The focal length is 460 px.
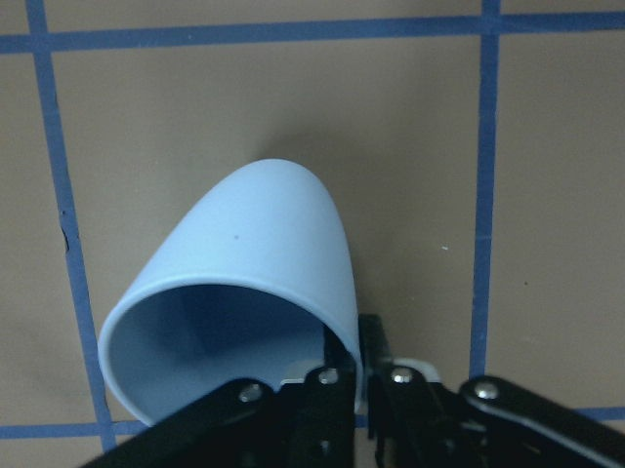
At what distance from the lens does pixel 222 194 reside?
0.175m

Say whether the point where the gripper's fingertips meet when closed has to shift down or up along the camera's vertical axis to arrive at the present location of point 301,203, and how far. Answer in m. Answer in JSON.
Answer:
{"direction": "up", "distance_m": 0.050}

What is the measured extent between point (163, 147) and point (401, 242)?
0.474 feet

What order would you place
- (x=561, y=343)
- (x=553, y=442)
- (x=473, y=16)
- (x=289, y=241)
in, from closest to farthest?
(x=553, y=442)
(x=289, y=241)
(x=473, y=16)
(x=561, y=343)

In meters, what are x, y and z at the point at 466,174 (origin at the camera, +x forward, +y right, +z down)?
(0.255, 0.081, -0.033)

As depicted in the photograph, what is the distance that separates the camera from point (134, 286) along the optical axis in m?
0.136

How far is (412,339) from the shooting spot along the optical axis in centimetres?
27.9

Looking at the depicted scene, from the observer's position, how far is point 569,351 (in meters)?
0.280

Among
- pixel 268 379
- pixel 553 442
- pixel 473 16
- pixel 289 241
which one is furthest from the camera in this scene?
pixel 473 16

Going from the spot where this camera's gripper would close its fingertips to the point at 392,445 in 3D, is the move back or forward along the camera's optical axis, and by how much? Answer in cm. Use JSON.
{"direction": "back", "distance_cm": 5.7}

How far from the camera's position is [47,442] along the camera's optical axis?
0.978 ft

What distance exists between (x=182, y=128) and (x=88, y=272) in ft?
0.340

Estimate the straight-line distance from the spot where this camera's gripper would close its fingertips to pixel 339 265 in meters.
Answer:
0.028

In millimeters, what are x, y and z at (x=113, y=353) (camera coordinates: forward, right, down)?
(142, -65, 38)

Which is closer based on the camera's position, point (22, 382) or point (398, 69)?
point (398, 69)

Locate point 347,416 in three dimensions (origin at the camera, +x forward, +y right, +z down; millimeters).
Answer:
(99, 6, 40)

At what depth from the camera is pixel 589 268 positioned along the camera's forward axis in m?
0.267

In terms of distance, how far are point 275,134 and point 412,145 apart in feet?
0.248

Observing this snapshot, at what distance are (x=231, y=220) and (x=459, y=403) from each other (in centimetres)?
8.6

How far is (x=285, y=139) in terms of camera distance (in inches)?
9.92

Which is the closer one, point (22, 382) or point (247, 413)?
point (247, 413)

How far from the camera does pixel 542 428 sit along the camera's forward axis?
0.092 m

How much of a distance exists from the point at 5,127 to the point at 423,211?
23.7 cm

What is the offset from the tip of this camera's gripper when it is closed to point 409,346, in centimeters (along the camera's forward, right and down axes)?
(12.1, 4.3, 3.1)

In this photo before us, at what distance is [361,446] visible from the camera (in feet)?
0.973

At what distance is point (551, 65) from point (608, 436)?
21.0 cm

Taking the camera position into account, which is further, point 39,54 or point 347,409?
point 39,54
